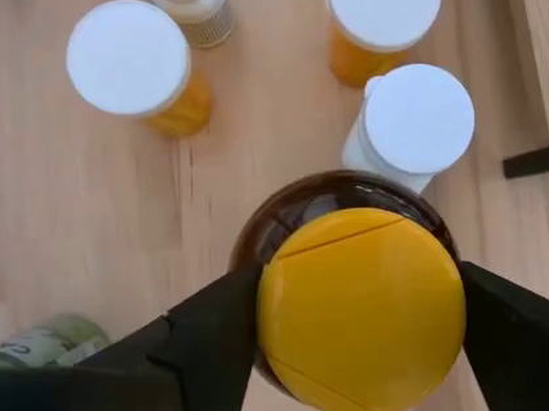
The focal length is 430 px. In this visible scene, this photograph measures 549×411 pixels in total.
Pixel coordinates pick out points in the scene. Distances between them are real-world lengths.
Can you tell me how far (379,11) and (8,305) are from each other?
231 millimetres

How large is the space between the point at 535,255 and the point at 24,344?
251 mm

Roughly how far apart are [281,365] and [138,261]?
6.28 inches

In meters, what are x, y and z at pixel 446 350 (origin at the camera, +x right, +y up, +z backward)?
(0.037, -0.031, -0.088)

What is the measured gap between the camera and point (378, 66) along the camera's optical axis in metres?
0.191

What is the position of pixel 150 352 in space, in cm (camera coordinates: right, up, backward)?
(-1.8, -2.1, -6.3)

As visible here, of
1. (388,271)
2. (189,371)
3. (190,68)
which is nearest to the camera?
(189,371)

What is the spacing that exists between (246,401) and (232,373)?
0.530 ft

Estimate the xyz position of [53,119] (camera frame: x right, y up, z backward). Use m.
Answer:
(-0.116, 0.045, -0.238)

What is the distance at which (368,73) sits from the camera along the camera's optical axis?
20.2cm

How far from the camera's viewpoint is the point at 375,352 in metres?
0.088

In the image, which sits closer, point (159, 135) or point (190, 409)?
point (190, 409)

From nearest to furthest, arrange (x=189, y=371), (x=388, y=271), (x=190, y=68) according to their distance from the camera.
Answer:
(x=189, y=371) < (x=388, y=271) < (x=190, y=68)

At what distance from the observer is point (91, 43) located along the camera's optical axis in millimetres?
168

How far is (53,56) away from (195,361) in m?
0.228

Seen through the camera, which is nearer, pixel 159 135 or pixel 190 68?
pixel 190 68

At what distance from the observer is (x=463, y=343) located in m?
0.094

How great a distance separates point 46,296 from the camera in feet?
0.771

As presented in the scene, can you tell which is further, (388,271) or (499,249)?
(499,249)

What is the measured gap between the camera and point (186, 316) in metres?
0.076

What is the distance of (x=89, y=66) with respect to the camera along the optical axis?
6.62 inches

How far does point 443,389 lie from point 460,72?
0.573 feet

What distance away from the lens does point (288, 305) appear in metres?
0.090
